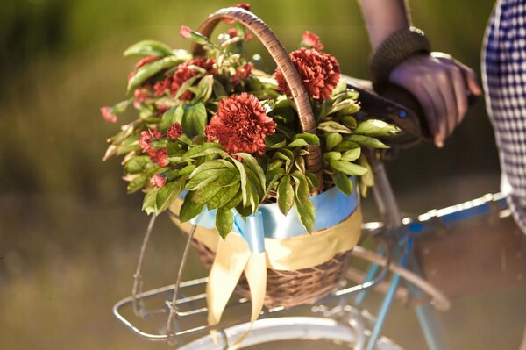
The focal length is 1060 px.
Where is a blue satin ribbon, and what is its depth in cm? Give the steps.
Location: (290, 222)
Edges: (194, 224), (358, 203)
Size in the image = √((358 − 194)² + (224 − 203)²) = 165 px
Physical size ≈ 23.8 cm
Distance = focal length × physical size ÷ size in the image = 1060 × 23.8 ÷ 165 = 152.9 cm
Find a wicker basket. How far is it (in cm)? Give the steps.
Location: (281, 279)
Edges: (255, 16), (300, 303)
Size in the image = √((300 − 255)² + (303 − 16)²) = 291 px
Physical size ≈ 42.9 cm
Distance = focal length × physical size ÷ size in the image = 1060 × 42.9 ÷ 291 = 156.3 cm
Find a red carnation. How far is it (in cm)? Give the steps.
Location: (240, 125)
Edges: (212, 117), (273, 132)
Size in the image = √((273 − 212)² + (132 − 117)²) = 63 px
Physical size ≈ 8.7 cm
Distance = focal length × physical size ÷ size in the image = 1060 × 8.7 ÷ 63 = 146.4 cm
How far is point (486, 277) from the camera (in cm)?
188.6
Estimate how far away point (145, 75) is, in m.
1.692
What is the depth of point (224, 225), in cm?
148.4
